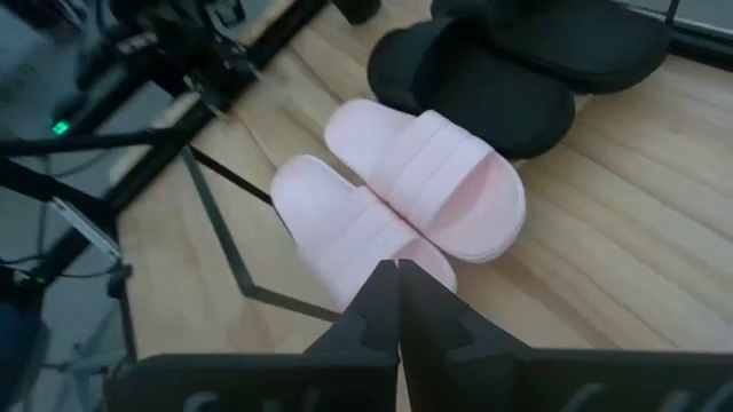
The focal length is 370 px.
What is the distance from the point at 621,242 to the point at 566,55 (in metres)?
0.169

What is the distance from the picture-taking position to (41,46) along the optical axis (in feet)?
13.243

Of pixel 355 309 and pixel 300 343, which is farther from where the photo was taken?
pixel 300 343

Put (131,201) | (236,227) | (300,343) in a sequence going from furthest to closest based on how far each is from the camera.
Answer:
1. (131,201)
2. (236,227)
3. (300,343)

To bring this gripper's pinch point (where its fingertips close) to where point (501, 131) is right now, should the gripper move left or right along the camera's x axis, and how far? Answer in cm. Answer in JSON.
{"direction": "right", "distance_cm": 11.1}

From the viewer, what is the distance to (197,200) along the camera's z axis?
639mm

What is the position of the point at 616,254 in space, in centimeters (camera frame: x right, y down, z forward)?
(21.4, 3.9, 30.8)

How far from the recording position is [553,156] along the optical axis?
0.370 m

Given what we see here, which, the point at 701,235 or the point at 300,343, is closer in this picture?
the point at 701,235

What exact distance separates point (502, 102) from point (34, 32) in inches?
216.56

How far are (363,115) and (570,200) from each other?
22.7 centimetres

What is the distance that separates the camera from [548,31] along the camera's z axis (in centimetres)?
34.4

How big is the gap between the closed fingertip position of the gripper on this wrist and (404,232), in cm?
20.5

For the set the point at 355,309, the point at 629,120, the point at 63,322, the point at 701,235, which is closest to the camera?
the point at 355,309

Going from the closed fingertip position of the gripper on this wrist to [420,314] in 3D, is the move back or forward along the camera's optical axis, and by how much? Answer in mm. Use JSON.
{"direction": "back", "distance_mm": 35}

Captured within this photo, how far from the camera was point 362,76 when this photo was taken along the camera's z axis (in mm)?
570

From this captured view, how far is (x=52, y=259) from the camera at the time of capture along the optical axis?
0.772 metres

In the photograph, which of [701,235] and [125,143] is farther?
[125,143]

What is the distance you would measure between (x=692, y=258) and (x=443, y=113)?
0.762 ft

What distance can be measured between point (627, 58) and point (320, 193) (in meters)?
0.298

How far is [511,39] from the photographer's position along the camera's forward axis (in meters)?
0.358

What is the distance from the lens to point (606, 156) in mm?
346

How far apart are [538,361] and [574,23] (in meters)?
0.395

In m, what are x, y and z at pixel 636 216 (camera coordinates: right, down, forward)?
(0.234, 0.007, 0.313)

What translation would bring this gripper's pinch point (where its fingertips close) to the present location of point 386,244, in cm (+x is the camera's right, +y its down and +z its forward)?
(0.9, 1.2, 20.3)

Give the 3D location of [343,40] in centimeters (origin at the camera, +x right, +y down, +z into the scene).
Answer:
(-3.4, -28.9, 63.5)

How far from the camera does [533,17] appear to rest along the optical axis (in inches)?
14.10
